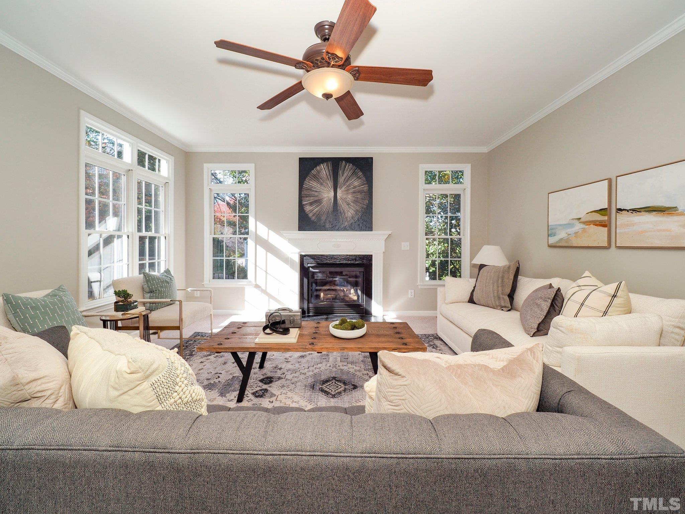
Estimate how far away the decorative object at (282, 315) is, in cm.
241.5
